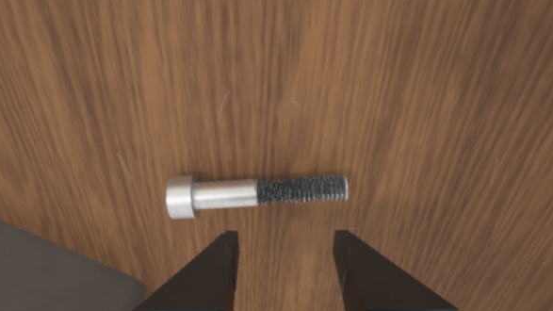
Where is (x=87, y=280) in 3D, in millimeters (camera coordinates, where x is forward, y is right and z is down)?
(217, -129, 85)

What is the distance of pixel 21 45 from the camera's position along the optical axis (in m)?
0.15

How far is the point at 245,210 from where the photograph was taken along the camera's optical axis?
209 mm

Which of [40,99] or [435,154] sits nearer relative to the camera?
[40,99]

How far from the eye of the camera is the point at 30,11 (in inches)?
5.53

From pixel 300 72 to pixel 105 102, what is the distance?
10.2cm

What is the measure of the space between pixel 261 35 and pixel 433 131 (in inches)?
4.28

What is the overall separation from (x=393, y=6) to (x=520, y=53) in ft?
0.23

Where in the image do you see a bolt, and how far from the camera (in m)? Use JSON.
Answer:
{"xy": [247, 192], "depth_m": 0.177}

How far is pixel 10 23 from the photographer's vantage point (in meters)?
0.14

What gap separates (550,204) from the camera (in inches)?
8.49

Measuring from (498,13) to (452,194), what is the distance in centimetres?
10.7

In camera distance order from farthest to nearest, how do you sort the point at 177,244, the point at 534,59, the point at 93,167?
1. the point at 177,244
2. the point at 93,167
3. the point at 534,59

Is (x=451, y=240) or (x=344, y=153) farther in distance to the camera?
(x=451, y=240)

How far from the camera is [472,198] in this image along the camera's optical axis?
210mm

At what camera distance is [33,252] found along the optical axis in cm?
20.6

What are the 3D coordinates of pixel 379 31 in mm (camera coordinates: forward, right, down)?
(152, 48, -58)

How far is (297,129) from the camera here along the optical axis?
0.18 meters
